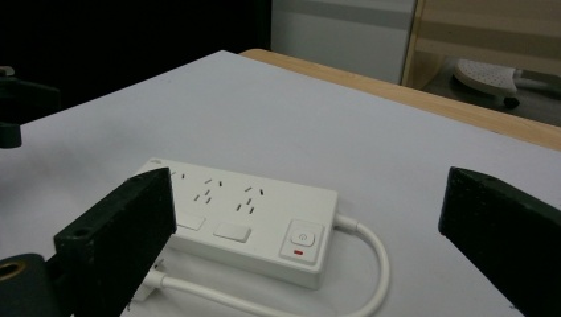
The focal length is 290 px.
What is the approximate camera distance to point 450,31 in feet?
3.879

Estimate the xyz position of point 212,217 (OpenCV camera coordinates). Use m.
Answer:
(-0.059, 0.052, 0.252)

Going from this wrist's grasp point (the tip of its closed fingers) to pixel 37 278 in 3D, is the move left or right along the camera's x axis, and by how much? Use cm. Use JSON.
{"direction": "left", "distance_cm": 5.2}

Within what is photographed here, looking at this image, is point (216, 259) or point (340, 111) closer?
point (216, 259)

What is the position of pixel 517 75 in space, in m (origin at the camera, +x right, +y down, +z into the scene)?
(1.263, -0.438, 1.514)

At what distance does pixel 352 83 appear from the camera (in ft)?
1.711

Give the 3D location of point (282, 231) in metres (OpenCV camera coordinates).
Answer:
(0.002, 0.060, 0.234)

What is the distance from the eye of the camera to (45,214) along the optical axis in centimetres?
30.1

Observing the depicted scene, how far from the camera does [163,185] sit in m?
0.086

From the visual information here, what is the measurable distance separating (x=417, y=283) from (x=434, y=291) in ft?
0.040

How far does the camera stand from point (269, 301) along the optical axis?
21.5 centimetres

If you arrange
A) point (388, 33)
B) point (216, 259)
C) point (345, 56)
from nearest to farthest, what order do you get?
point (216, 259) < point (388, 33) < point (345, 56)

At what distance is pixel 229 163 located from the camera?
0.346 meters

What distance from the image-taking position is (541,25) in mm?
1001

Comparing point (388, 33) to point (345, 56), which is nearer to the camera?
point (388, 33)

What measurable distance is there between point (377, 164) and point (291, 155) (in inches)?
3.92

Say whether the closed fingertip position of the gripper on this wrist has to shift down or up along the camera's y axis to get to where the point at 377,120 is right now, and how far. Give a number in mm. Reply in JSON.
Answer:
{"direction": "up", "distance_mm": 58}

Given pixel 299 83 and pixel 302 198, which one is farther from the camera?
pixel 299 83

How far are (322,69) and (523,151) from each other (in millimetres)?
367

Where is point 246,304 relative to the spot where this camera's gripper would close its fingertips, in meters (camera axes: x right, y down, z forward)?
(-0.031, 0.091, 0.079)

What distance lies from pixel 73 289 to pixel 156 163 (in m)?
0.277

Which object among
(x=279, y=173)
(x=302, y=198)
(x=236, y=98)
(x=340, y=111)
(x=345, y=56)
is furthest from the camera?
(x=345, y=56)

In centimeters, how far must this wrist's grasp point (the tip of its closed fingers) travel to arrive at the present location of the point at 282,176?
21.0

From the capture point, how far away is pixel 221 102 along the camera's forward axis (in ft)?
1.531

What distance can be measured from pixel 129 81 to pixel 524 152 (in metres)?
1.159

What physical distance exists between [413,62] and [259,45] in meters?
0.794

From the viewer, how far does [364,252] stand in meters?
0.241
